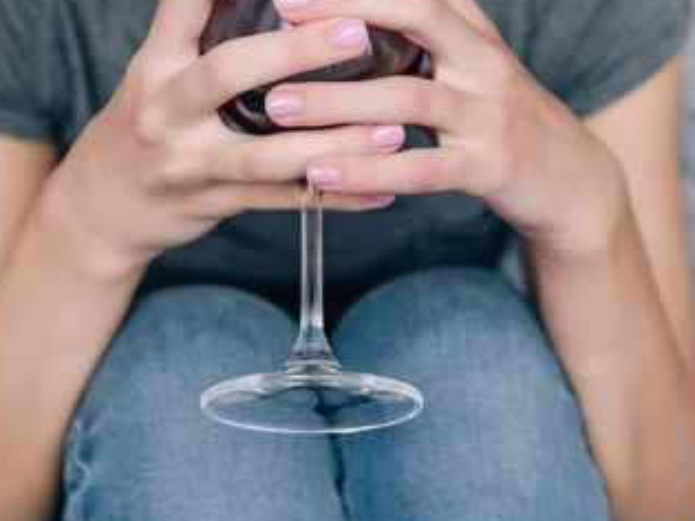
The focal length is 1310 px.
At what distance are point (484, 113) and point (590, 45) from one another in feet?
0.94

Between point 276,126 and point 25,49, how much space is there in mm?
274

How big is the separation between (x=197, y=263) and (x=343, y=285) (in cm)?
10

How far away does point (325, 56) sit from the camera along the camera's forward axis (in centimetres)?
51

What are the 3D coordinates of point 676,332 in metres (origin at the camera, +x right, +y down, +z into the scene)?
(0.21, 0.05, 0.84)

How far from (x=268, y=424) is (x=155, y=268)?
0.89ft

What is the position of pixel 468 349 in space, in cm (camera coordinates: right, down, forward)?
(7, 5, 70)

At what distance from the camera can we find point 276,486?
67 cm

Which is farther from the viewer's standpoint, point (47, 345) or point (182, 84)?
point (47, 345)

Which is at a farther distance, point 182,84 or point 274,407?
point 274,407

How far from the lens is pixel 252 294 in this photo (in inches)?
32.6

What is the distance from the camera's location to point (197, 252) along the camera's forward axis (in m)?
0.87

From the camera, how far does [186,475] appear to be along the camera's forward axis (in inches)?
25.7

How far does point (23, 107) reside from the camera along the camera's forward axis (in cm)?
79

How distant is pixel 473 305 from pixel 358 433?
3.8 inches

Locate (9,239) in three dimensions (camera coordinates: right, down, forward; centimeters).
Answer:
(-20, -1, 79)

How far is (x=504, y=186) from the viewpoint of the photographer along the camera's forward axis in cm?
60

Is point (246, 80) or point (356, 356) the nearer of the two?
point (246, 80)

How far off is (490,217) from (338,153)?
36 cm

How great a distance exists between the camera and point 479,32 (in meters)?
0.56

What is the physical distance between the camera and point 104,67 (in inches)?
31.8
